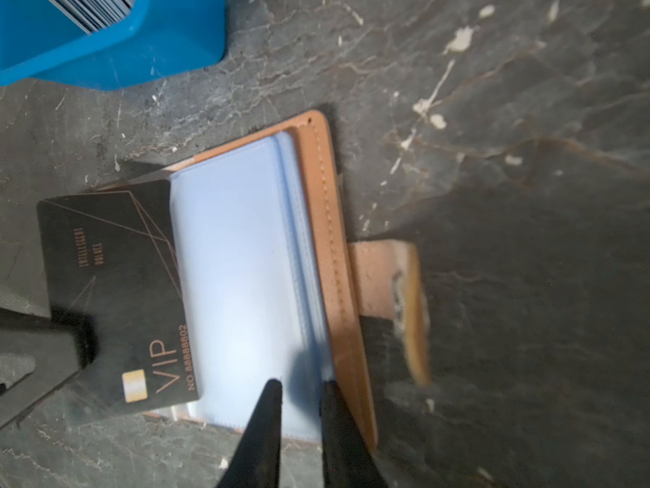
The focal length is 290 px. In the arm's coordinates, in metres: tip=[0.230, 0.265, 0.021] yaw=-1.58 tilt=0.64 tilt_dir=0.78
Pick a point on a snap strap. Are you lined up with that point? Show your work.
Snap strap: pixel (378, 276)
Where the gripper would land if it went straight down: (305, 388)
Gap right in the picture ≈ 0.022 m
Gap up in the picture ≈ 0.035 m
Picture right, in the arm's axes = (cos(yaw), sin(yaw)) = (cos(-1.58), sin(-1.58)) = (-0.009, -1.000)
Picture up, in the arm's axes = (-sin(yaw), cos(yaw)) = (1.000, -0.009)
Move = gap right × picture right + gap up × picture up = 0.022 × (-0.009, -1.000) + 0.035 × (1.000, -0.009) = (0.035, -0.022) m
New position = tip + move = (0.230, 0.265) + (0.035, -0.022) = (0.265, 0.243) m
Distance to move = √(0.035² + (-0.022)²) = 0.041 m
Lined up (within 0.02 m)? 0.041 ≥ 0.02, so no
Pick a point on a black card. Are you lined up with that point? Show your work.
Black card: pixel (115, 290)
Where the gripper would land if it went straight down: (305, 388)
Gap right in the picture ≈ -0.080 m
Gap up in the picture ≈ 0.025 m
Picture right, in the arm's axes = (cos(yaw), sin(yaw)) = (cos(-1.58), sin(-1.58)) = (-0.009, -1.000)
Picture up, in the arm's axes = (-sin(yaw), cos(yaw)) = (1.000, -0.009)
Move = gap right × picture right + gap up × picture up = -0.080 × (-0.009, -1.000) + 0.025 × (1.000, -0.009) = (0.026, 0.080) m
New position = tip + move = (0.230, 0.265) + (0.026, 0.080) = (0.256, 0.345) m
Distance to move = √(0.026² + 0.080²) = 0.084 m
Lined up (within 0.02 m)? 0.084 ≥ 0.02, so no
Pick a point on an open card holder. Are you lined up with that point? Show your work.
Open card holder: pixel (337, 245)
Where the gripper would land if it went straight down: (305, 388)
Gap right in the picture ≈ 0.010 m
Gap up in the picture ≈ 0.044 m
Picture right, in the arm's axes = (cos(yaw), sin(yaw)) = (cos(-1.58), sin(-1.58)) = (-0.009, -1.000)
Picture up, in the arm's axes = (-sin(yaw), cos(yaw)) = (1.000, -0.009)
Move = gap right × picture right + gap up × picture up = 0.010 × (-0.009, -1.000) + 0.044 × (1.000, -0.009) = (0.044, -0.010) m
New position = tip + move = (0.230, 0.265) + (0.044, -0.010) = (0.274, 0.255) m
Distance to move = √(0.044² + (-0.010)²) = 0.045 m
Lined up (within 0.02 m)? 0.045 ≥ 0.02, so no
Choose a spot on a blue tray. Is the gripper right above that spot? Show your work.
Blue tray: pixel (174, 36)
Where the gripper would land if it went straight down: (305, 388)
Gap right in the picture ≈ -0.036 m
Gap up in the picture ≈ 0.107 m
Picture right, in the arm's axes = (cos(yaw), sin(yaw)) = (cos(-1.58), sin(-1.58)) = (-0.009, -1.000)
Picture up, in the arm's axes = (-sin(yaw), cos(yaw)) = (1.000, -0.009)
Move = gap right × picture right + gap up × picture up = -0.036 × (-0.009, -1.000) + 0.107 × (1.000, -0.009) = (0.107, 0.035) m
New position = tip + move = (0.230, 0.265) + (0.107, 0.035) = (0.337, 0.300) m
Distance to move = √(0.107² + 0.035²) = 0.113 m
Lined up (within 0.02 m)? 0.113 ≥ 0.02, so no
